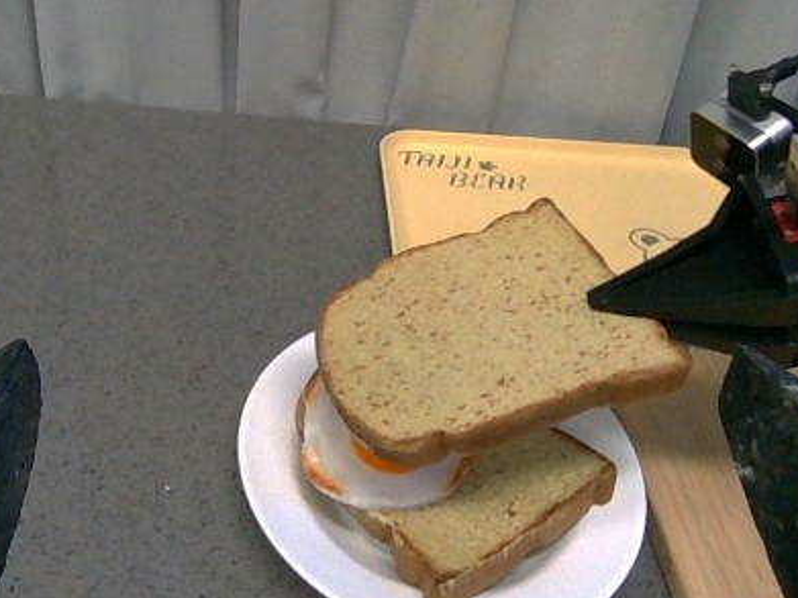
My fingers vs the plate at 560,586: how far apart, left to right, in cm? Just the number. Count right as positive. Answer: 10.3
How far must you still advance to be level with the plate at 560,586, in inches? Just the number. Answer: 5.7
